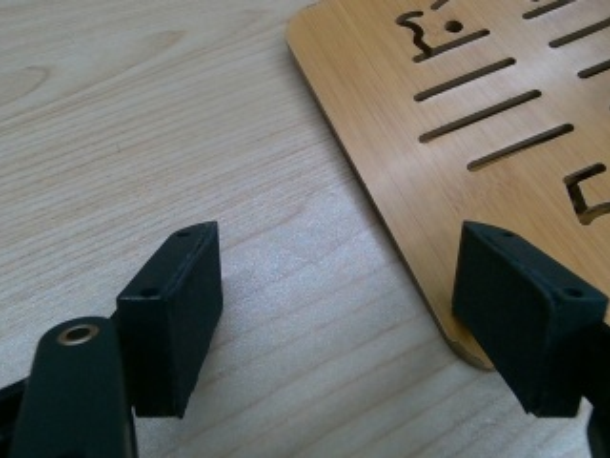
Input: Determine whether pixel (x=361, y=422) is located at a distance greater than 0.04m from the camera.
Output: yes
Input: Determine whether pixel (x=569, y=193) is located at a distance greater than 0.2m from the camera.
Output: no
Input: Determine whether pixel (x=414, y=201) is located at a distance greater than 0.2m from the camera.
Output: no
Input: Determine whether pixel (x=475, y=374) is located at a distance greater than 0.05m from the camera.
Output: yes
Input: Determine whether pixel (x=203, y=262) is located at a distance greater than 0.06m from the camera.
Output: yes
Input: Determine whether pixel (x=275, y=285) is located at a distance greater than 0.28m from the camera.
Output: no
